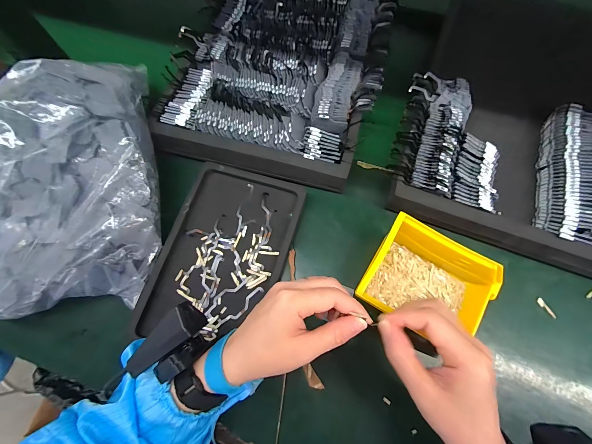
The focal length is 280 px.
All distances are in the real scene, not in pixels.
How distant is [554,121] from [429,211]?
0.230m

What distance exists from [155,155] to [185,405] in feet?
1.024

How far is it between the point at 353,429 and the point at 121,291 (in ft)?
1.111

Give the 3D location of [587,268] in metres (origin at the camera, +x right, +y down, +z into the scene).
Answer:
(0.354, 0.056, 0.336)

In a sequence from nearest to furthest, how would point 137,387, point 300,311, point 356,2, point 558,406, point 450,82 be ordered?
point 300,311 → point 137,387 → point 558,406 → point 450,82 → point 356,2

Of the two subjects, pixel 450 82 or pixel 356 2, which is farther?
pixel 356 2

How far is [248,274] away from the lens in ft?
1.172

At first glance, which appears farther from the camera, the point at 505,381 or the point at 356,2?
the point at 356,2

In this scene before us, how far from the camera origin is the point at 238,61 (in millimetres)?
433

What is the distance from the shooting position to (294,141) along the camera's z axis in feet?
1.252

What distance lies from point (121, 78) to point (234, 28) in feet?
0.652

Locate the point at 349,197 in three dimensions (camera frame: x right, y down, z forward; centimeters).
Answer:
(7.6, -3.5, 39.7)

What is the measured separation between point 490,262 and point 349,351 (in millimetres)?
189

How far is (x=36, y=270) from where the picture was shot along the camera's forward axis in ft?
1.109

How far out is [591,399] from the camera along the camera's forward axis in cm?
30.6

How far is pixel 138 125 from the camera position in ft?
1.192

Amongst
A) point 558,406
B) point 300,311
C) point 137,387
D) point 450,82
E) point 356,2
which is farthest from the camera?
point 356,2

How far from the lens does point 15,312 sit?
0.352 m

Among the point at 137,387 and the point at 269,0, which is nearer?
the point at 137,387

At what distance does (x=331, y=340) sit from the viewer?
0.712ft

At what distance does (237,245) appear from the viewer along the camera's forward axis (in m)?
0.369

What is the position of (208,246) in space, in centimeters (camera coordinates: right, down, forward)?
(-11.8, 3.4, 37.2)

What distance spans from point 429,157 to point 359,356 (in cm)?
26.3
